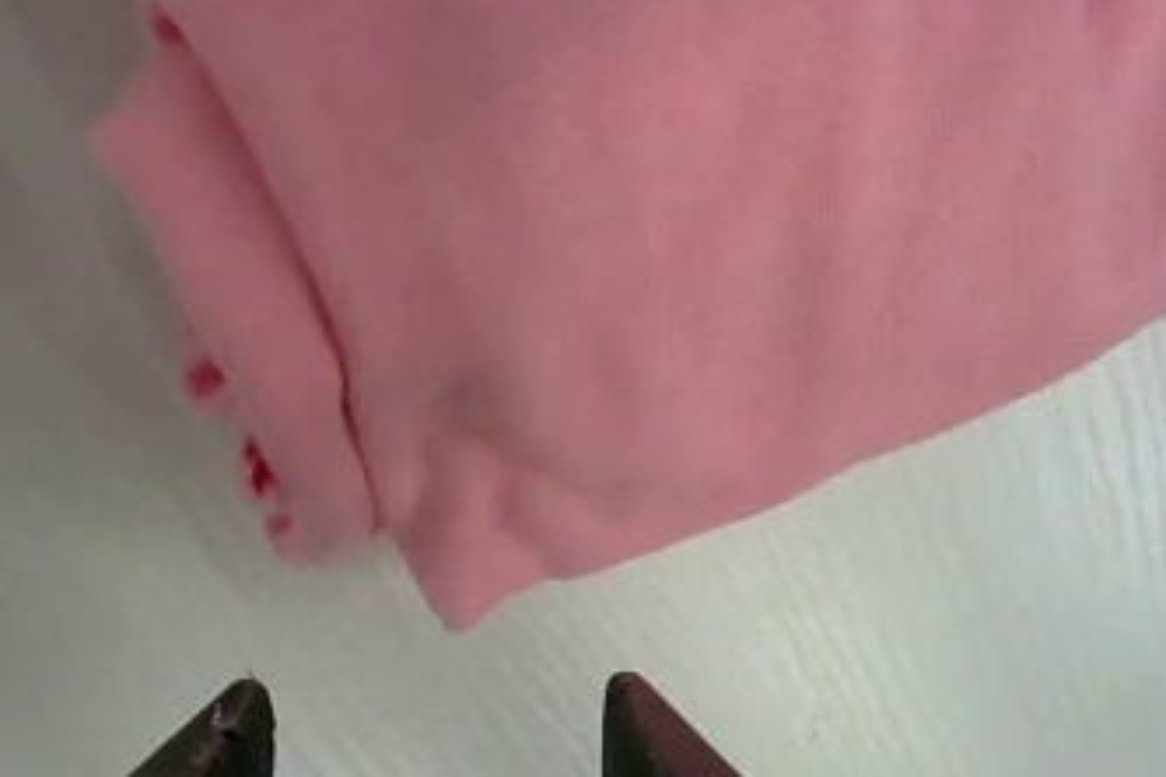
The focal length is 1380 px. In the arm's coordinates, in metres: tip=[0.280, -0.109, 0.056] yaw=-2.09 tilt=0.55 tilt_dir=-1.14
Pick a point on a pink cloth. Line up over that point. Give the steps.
Pink cloth: pixel (618, 152)
Spot straight below the gripper: (304, 516)
Error right in the picture: about 0.019 m
Error up in the picture: about 0.058 m
Picture right, in the arm's axes = (cos(yaw), sin(yaw)) = (cos(-2.09), sin(-2.09)) = (-0.496, -0.868)
Picture up, in the arm's axes = (-sin(yaw), cos(yaw)) = (0.868, -0.496)
Move = error right * picture right + error up * picture up = 0.019 * (-0.496, -0.868) + 0.058 * (0.868, -0.496) = (0.041, -0.045) m
New position = tip + move = (0.280, -0.109) + (0.041, -0.045) = (0.321, -0.154) m
Length of the move = sqrt(0.041^2 + (-0.045)^2) = 0.061 m
Lined up to begin with (within 0.02 m)? 0.061 >= 0.02, so no
